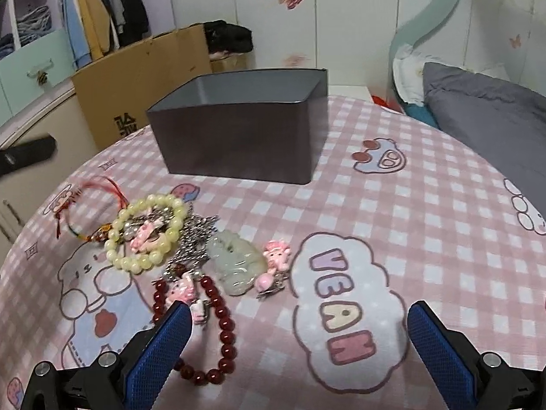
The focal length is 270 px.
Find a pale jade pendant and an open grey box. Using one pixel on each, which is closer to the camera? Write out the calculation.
Pale jade pendant: pixel (236, 265), depth ~ 15.1 cm
Open grey box: pixel (238, 149), depth ~ 19.5 cm
Depths: 15.1 < 19.5
Closer to the camera: pale jade pendant
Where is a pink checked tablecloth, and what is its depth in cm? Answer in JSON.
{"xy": [430, 228], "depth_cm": 16.8}
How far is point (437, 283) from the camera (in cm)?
14.0
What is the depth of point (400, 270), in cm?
14.8
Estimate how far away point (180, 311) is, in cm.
9.6
